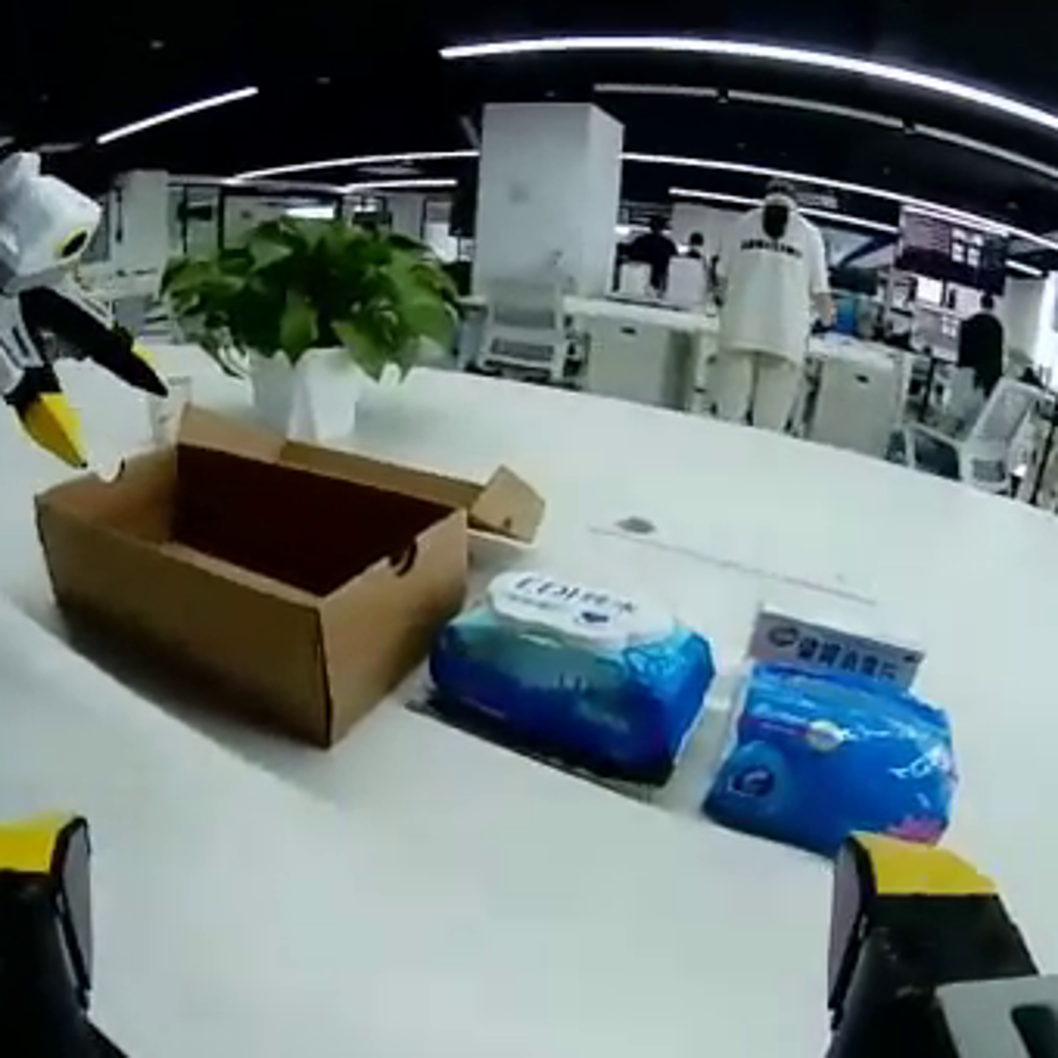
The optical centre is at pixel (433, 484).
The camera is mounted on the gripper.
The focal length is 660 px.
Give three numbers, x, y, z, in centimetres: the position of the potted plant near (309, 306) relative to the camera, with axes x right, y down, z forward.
(-17.9, -26.1, 71.8)

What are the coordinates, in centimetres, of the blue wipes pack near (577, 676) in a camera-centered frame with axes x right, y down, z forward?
(5.9, 7.6, 33.3)

